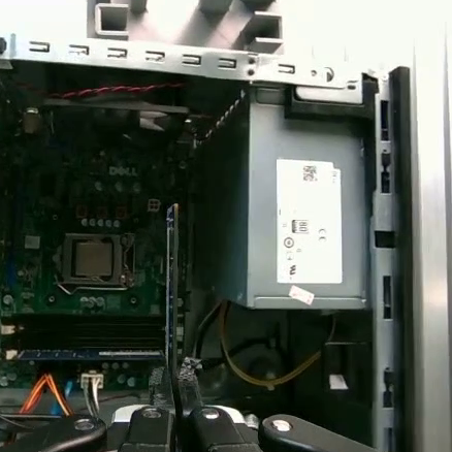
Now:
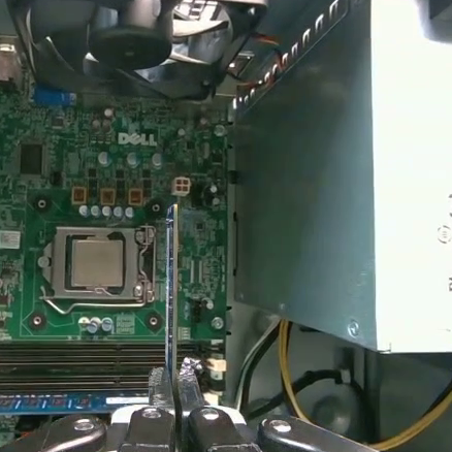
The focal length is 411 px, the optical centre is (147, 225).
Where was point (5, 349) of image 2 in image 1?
[29, 318]
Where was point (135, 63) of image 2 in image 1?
[118, 132]
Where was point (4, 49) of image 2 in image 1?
[30, 111]
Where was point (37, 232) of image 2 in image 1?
[52, 237]
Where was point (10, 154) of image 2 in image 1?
[33, 182]
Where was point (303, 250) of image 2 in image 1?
[223, 251]
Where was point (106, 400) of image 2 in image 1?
[99, 353]
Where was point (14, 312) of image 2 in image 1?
[36, 293]
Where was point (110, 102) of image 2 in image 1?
[103, 147]
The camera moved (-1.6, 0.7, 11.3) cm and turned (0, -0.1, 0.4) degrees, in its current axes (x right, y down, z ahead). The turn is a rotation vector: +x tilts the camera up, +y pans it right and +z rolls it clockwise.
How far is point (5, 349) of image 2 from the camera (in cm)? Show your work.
In image 1: (29, 318)
Lens distortion: small
Without the rotation = (29, 318) rotated by (0, 0.1, -0.4) degrees = (30, 319)
Disparity in y = 319 - 349 = -30 px
Pixels from centre = 319 - 225 = 94 px
Depth = (focal length * move down - pixels from centre * move ahead) / disparity = (411 * 0.7 - 94 * 11.3) / (-30) = (287.7 - 1062.2) / (-30) = -774.5 / (-30) = 25.8 cm
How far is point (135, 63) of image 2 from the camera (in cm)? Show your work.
In image 1: (118, 132)
Lens distortion: small
Without the rotation = (118, 132) rotated by (0, 0.1, -0.4) degrees = (118, 132)
Disparity in y = 132 - 63 = 69 px
Pixels from centre = 132 - 225 = -93 px
Depth = (focal length * move down - pixels from centre * move ahead) / disparity = (411 * 0.7 - (-93) * 11.3) / 69 = (287.7 - (-1050.9)) / 69 = 1338.6 / 69 = 19.4 cm
